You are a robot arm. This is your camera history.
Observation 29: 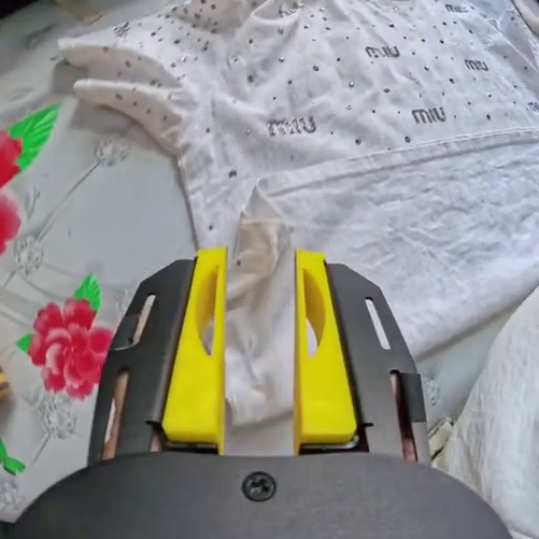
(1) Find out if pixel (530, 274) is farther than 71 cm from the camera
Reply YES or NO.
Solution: NO
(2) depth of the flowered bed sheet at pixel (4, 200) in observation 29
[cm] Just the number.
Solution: 29.5
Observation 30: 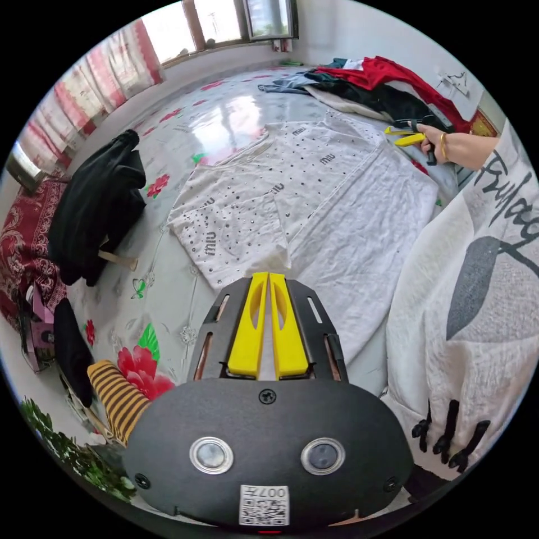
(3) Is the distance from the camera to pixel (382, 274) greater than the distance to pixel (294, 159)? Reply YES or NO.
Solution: NO
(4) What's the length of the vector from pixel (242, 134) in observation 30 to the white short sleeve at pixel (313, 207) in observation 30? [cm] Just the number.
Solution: 45.0
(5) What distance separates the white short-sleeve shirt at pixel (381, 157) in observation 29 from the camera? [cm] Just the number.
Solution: 35.5
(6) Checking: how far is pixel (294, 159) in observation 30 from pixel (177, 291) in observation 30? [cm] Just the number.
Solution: 50.1
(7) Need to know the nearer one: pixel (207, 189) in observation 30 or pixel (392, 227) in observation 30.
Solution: pixel (392, 227) in observation 30
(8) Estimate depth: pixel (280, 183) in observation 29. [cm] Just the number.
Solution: 33.8
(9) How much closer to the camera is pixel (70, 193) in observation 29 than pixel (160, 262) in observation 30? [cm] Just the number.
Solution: 6.2
